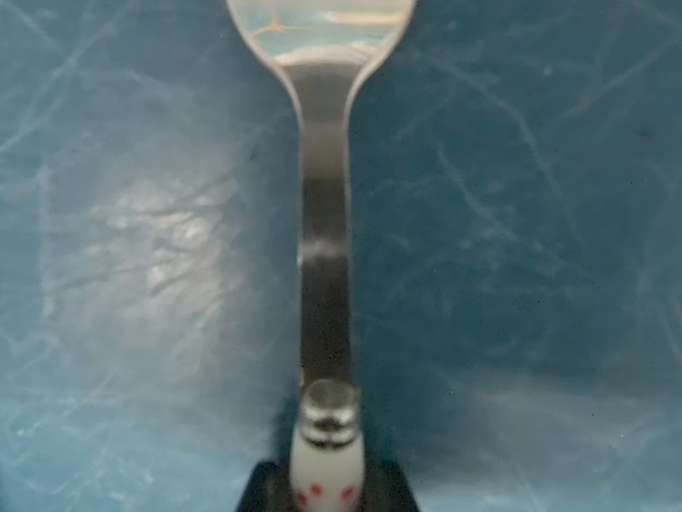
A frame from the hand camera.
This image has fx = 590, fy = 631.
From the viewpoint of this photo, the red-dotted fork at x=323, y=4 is 6.6 cm away.
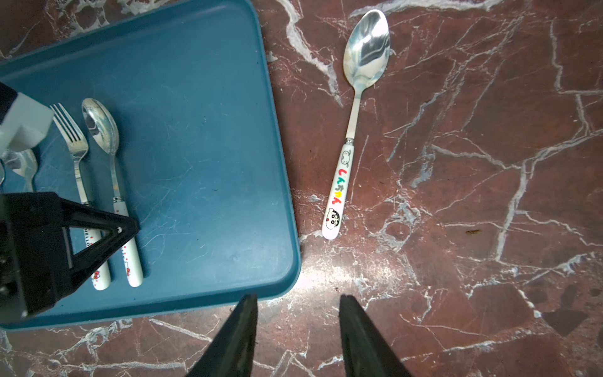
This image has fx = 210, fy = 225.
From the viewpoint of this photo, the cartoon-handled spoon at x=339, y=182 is 18.9 cm away.
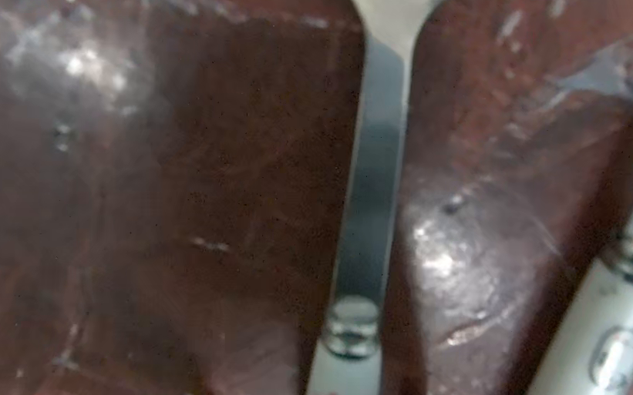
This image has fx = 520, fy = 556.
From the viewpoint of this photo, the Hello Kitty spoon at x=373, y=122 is 6.4 cm away.
